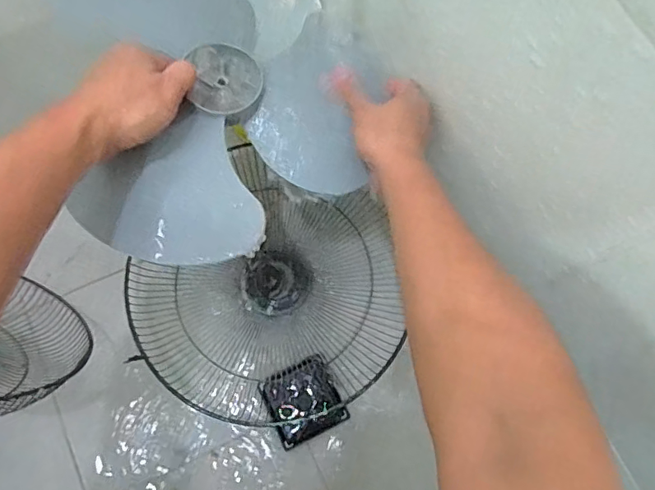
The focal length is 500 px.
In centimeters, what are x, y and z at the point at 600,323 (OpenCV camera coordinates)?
(22.4, 6.4, 41.2)

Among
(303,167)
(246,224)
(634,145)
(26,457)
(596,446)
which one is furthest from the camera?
(26,457)

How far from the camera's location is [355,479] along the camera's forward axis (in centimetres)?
67.6

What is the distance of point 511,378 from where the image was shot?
0.951 feet

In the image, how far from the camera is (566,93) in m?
0.332

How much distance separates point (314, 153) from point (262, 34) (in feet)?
0.923

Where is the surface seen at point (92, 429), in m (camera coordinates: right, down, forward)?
(-0.323, 0.254, 0.690)

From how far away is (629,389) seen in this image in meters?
0.419

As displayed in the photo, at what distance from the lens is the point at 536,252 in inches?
18.17

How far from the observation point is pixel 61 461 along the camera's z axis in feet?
2.207

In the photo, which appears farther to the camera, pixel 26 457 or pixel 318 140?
pixel 26 457

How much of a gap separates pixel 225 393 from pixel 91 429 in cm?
18.8

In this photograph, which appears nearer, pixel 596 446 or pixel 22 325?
pixel 596 446

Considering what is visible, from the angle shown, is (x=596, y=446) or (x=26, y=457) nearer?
(x=596, y=446)

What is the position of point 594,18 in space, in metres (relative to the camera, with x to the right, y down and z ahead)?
(0.152, -0.129, 0.285)

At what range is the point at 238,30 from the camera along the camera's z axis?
2.235ft

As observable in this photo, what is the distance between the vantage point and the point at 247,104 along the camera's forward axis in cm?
47.0

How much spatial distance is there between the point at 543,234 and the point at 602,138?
5.21 inches

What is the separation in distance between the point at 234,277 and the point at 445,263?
44.5 cm

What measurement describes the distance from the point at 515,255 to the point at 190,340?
45.8 cm

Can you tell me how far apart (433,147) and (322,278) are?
0.948 feet

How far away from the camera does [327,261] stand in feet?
2.483

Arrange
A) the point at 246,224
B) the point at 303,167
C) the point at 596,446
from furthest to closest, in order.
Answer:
the point at 303,167
the point at 246,224
the point at 596,446
